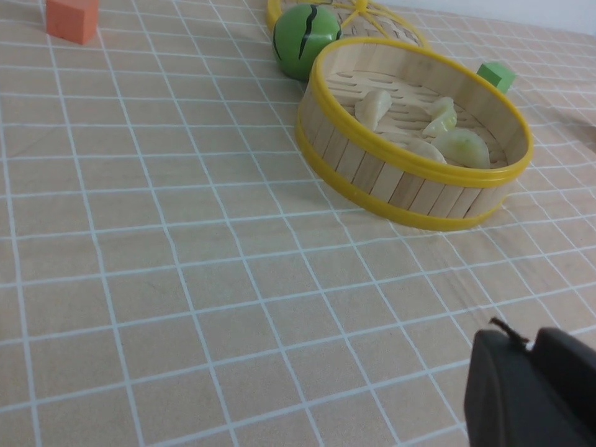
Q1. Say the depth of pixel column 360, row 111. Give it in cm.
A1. The depth is 55.7 centimeters.

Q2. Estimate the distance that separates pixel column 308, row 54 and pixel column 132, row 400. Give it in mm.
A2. Estimated: 400 millimeters.

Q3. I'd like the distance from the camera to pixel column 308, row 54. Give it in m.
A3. It's roughly 0.586 meters from the lens.

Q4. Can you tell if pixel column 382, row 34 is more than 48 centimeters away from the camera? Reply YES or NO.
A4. YES.

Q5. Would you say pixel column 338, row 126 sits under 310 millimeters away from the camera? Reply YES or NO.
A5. NO.

